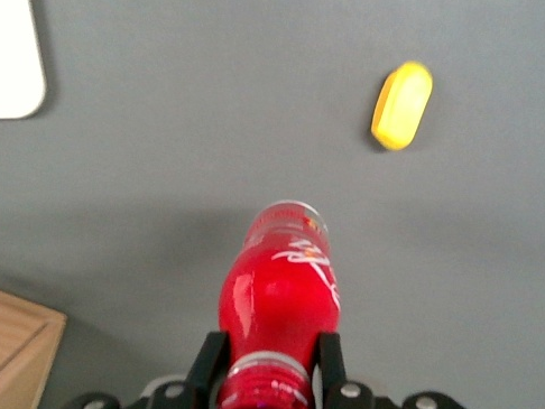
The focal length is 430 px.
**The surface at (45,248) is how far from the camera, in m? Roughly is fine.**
0.49 m

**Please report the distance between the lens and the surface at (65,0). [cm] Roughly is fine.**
42 cm

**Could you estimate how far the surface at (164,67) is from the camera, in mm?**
438 mm

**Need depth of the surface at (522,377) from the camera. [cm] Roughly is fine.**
55 cm

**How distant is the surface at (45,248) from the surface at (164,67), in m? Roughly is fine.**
0.24 m

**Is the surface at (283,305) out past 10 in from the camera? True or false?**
false

